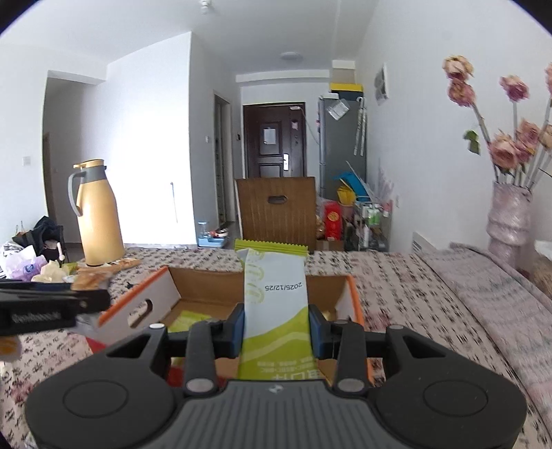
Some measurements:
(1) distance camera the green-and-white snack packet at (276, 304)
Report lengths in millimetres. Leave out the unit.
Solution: 130
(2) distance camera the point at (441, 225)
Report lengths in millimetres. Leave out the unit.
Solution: 1075
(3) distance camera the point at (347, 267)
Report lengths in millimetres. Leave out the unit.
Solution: 590
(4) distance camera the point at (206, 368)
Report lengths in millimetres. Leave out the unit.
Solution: 63
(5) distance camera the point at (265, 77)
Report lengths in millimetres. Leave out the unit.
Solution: 3753
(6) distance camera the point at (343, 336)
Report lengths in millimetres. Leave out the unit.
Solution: 85
